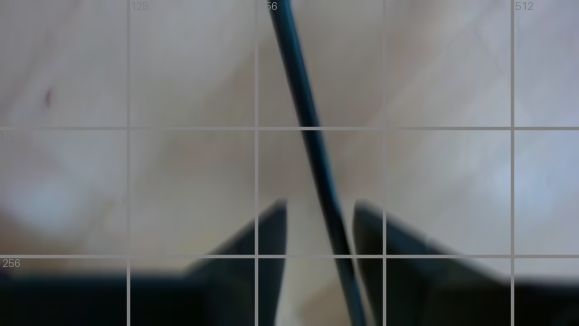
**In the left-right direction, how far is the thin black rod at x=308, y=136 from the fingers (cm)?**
0.5 left

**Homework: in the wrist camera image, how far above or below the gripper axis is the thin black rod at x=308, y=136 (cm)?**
3.0 up

